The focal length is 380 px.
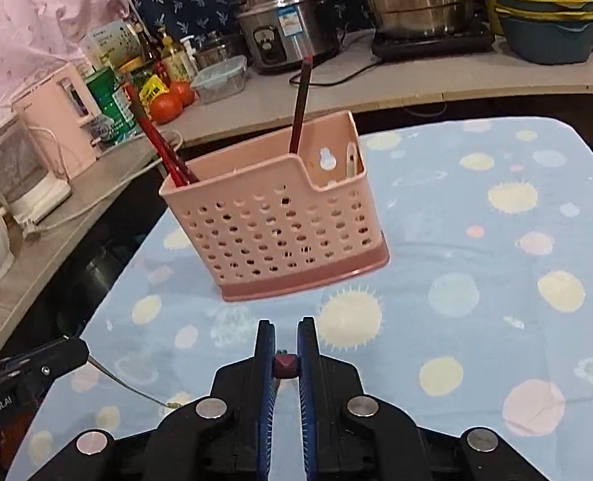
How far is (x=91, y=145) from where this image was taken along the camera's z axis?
2.658ft

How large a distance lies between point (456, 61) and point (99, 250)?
2.814 ft

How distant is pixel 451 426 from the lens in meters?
0.237

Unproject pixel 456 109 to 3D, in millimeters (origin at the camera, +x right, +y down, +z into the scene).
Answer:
(293, -238, 634)

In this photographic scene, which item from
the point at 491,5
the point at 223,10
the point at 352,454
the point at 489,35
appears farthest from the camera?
the point at 223,10

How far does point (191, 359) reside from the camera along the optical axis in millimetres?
368

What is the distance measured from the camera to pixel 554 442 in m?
0.194

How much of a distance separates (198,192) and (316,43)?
0.752 meters

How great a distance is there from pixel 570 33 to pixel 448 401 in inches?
27.51

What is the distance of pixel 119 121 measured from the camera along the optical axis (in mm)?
904

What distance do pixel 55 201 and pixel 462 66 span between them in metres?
0.868

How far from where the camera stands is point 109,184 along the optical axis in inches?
25.87

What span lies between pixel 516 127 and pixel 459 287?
33.3cm

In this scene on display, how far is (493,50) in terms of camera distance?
71.0cm

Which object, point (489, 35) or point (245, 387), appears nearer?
point (245, 387)

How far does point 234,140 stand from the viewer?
79.9 centimetres

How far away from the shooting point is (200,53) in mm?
1095

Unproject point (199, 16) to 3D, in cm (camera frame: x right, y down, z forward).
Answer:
(-33.9, -79.3, 116.8)

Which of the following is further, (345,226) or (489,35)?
(489,35)

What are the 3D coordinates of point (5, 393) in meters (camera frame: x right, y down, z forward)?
(-0.123, 0.066, 0.119)

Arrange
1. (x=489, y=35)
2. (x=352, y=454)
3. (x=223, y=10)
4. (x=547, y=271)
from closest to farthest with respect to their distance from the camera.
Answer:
(x=352, y=454), (x=547, y=271), (x=489, y=35), (x=223, y=10)

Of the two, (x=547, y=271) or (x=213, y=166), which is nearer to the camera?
(x=547, y=271)

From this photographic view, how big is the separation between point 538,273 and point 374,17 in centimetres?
73.9
